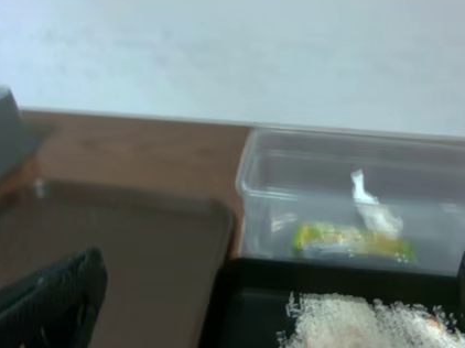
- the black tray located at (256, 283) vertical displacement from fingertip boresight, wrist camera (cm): 20 down
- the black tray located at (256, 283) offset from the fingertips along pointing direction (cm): 20
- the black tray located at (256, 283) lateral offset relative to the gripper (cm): 2 to the left
